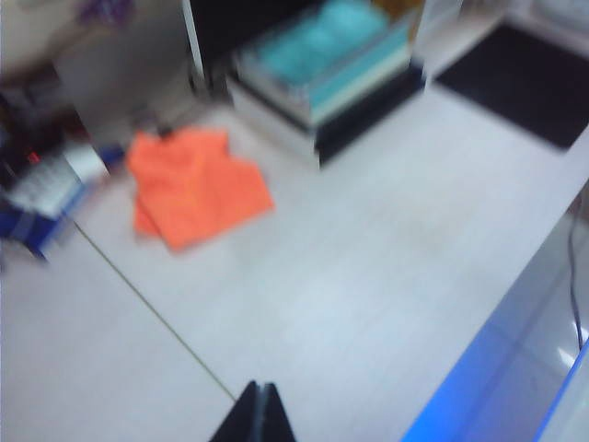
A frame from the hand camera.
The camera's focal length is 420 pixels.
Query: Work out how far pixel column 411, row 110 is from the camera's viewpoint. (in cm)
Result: The depth is 75.8 cm.
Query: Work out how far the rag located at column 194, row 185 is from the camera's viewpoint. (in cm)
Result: The depth is 60.3 cm.
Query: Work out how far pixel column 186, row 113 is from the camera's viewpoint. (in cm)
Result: The depth is 72.3 cm.
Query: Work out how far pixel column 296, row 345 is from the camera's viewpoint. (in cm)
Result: The depth is 50.5 cm.
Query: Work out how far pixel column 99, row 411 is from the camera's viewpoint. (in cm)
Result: The depth is 45.9 cm.
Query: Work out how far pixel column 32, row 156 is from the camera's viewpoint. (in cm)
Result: The depth is 60.3 cm.
